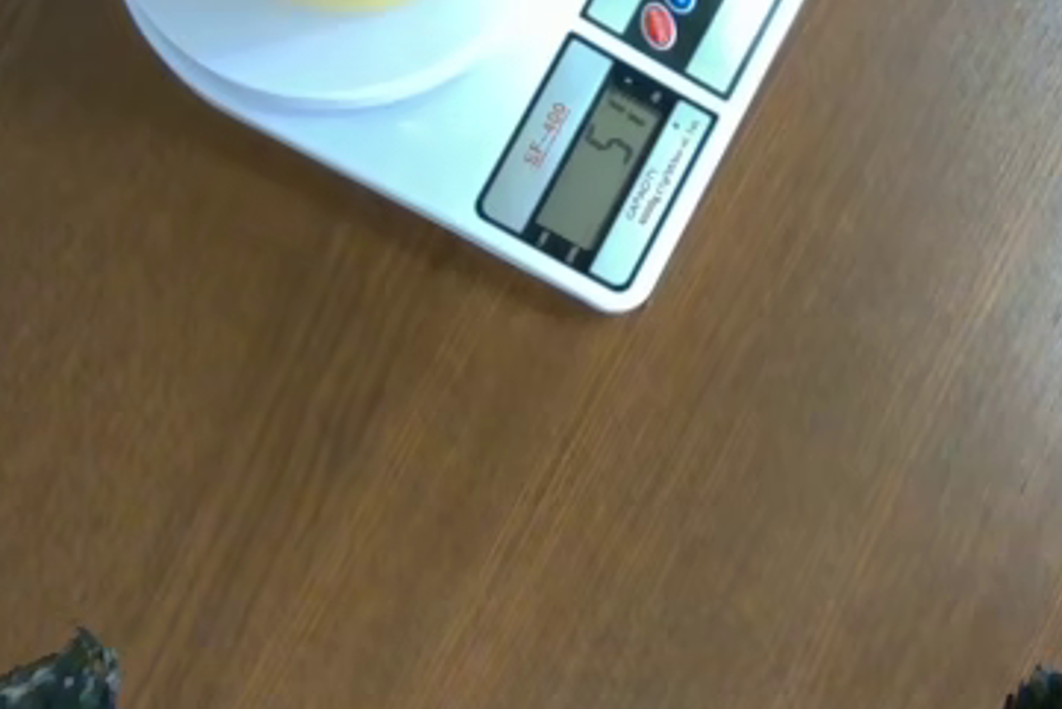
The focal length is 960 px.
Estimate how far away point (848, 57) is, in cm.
33.2
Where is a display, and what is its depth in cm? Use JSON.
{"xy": [622, 125], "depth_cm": 30.8}
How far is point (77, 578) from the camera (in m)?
0.309
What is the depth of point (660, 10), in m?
0.312
